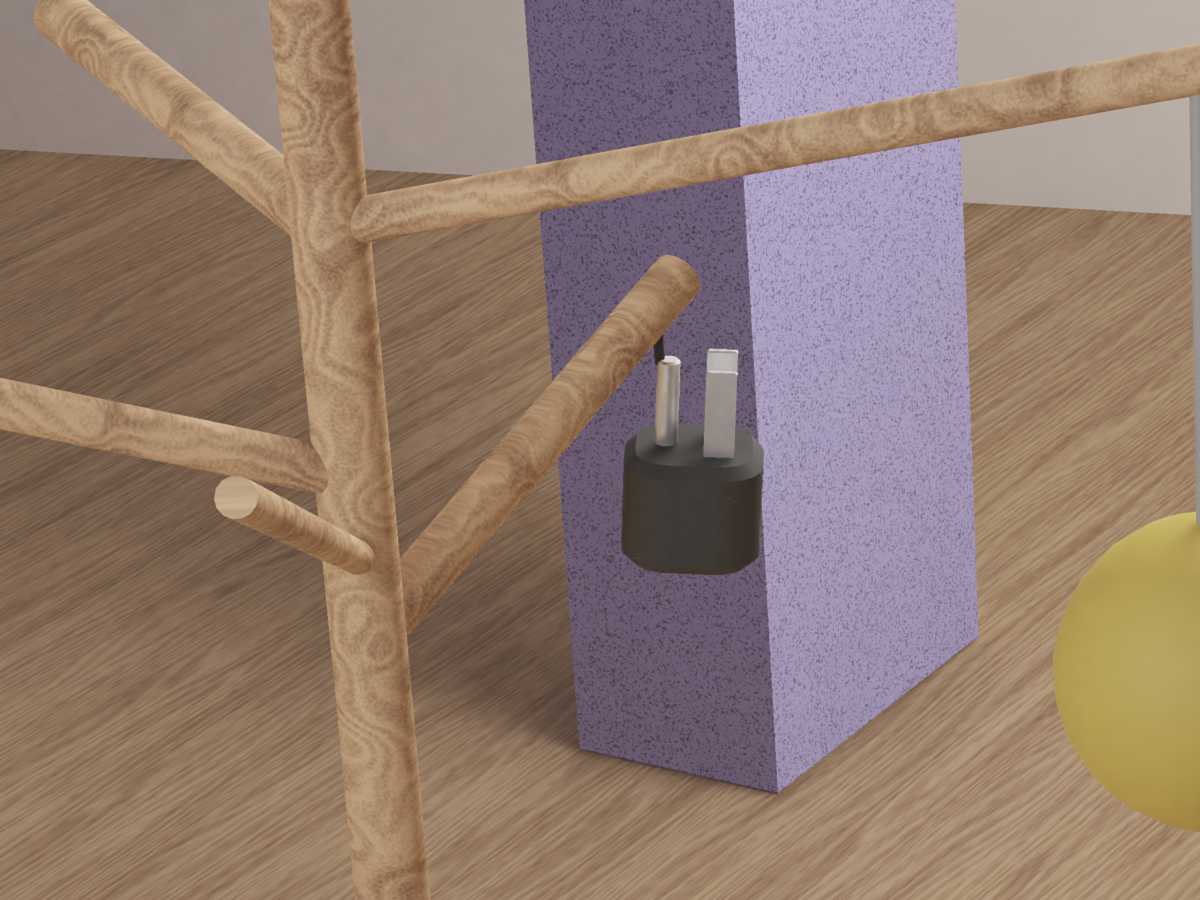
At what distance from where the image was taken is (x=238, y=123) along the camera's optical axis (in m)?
0.83

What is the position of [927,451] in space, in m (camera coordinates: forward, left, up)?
(3.202, -0.241, -0.001)

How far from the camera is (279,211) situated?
2.642 ft

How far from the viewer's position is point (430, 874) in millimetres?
3016

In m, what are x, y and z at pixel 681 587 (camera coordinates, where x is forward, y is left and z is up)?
(3.074, -0.058, -0.097)

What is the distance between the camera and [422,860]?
84.7cm

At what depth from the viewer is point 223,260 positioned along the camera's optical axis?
4.27 metres

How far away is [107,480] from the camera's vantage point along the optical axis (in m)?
3.75

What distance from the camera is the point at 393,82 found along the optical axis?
175.76 inches

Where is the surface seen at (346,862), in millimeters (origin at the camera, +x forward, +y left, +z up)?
(3042, 177, -289)

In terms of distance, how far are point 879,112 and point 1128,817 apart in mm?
2317

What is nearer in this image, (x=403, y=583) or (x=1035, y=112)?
(x=1035, y=112)

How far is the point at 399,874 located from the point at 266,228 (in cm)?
353.7

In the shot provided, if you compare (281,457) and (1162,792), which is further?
(281,457)

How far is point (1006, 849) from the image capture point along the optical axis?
3.00 meters

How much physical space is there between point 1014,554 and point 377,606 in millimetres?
2672

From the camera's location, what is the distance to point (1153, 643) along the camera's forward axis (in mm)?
750

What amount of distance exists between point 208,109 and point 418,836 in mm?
146

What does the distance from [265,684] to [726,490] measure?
2464 mm

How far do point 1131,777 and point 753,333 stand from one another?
7.244ft

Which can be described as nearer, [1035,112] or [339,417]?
[1035,112]
